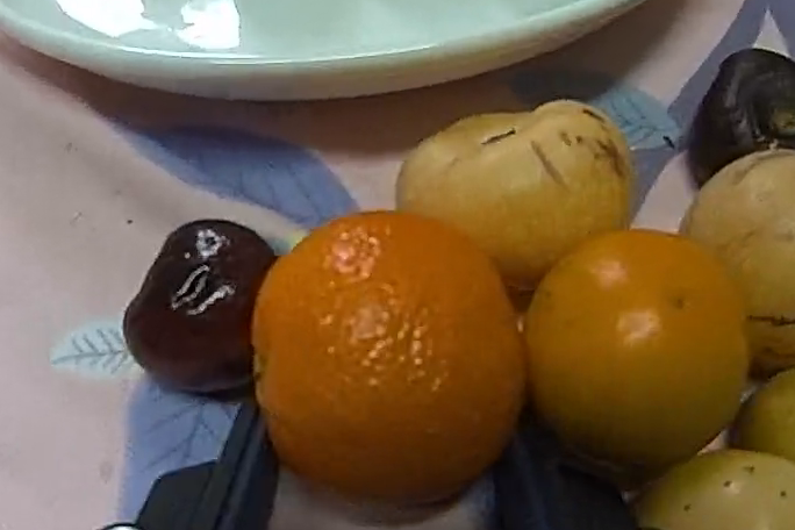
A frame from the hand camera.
<question>If the picture were flipped upside down, would the bright orange near 382,328 be below the yellow fruit near 782,219?</question>
<answer>No</answer>
<question>To guard the yellow fruit near 782,219 against a sideways collision with the bright orange near 382,328, on which side of the yellow fruit near 782,219 should a bumper go, left or right?</question>
<answer>Left</answer>
<question>If the picture were mirrored horizontally, on which side of the yellow fruit near 782,219 would the bright orange near 382,328 show up, left or right?</question>
<answer>Right</answer>
<question>Suppose the image is rotated 180 degrees. Which of the bright orange near 382,328 or the yellow fruit near 782,219 would end up nearer the bottom edge?</question>
<answer>The yellow fruit</answer>
